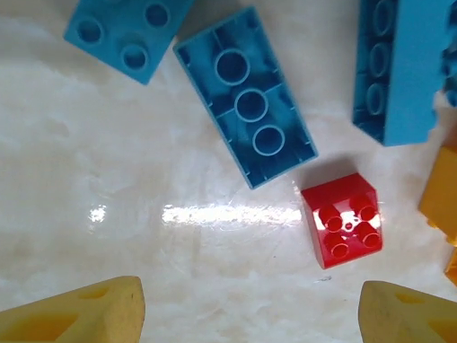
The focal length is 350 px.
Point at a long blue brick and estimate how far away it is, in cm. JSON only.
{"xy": [229, 61], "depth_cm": 13.1}
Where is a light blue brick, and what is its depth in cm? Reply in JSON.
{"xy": [404, 3], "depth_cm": 11.9}
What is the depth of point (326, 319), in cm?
22.0
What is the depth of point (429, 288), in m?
0.223
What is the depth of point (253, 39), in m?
0.131
